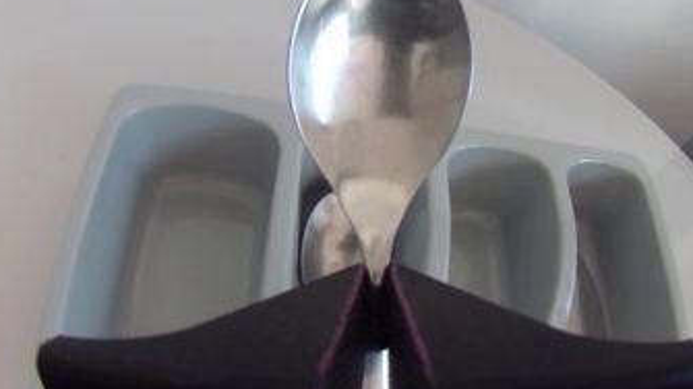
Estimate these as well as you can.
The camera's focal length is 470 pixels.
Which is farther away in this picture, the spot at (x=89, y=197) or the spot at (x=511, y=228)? spot at (x=511, y=228)
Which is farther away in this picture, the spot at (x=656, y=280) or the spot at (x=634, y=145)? spot at (x=634, y=145)
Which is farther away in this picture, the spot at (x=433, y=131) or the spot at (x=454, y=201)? spot at (x=454, y=201)
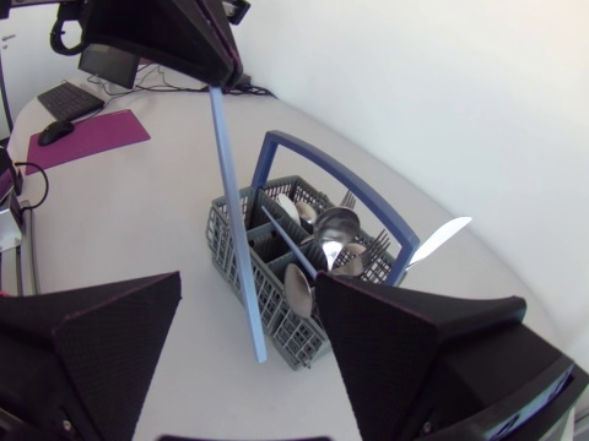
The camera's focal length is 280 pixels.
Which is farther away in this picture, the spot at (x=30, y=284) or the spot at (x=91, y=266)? spot at (x=91, y=266)
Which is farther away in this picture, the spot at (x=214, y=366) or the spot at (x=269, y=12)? spot at (x=269, y=12)
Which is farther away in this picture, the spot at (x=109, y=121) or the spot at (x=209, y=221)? spot at (x=109, y=121)
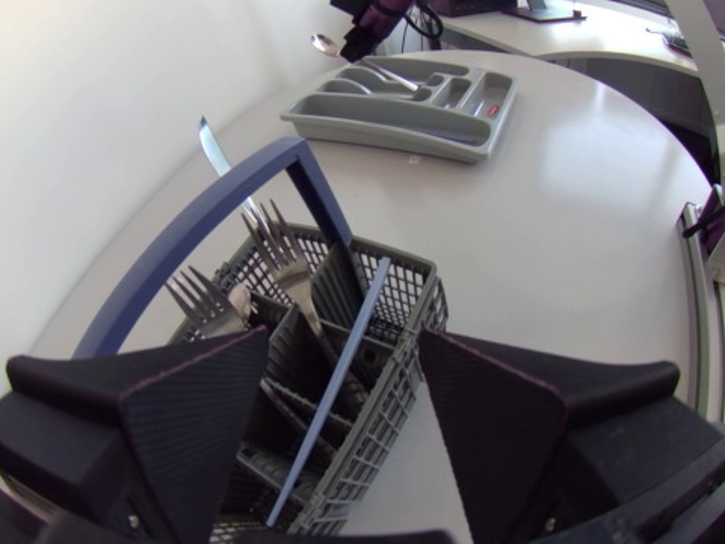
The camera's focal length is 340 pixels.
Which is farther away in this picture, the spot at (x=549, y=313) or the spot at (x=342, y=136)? spot at (x=342, y=136)
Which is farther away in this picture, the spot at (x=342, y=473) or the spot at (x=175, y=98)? spot at (x=175, y=98)
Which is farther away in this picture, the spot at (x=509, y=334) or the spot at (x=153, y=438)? spot at (x=509, y=334)
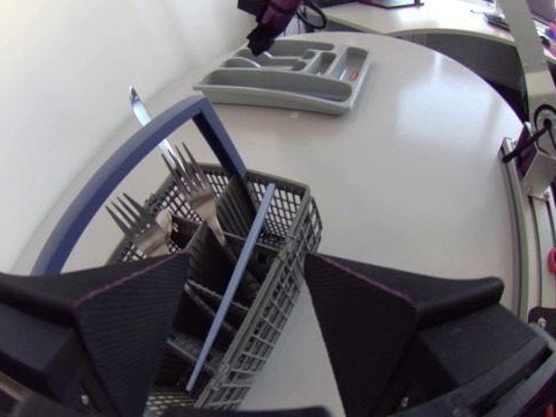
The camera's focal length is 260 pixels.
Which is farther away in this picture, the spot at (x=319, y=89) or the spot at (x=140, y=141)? spot at (x=319, y=89)
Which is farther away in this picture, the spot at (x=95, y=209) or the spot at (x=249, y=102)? spot at (x=249, y=102)
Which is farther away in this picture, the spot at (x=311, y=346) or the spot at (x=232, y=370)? spot at (x=311, y=346)
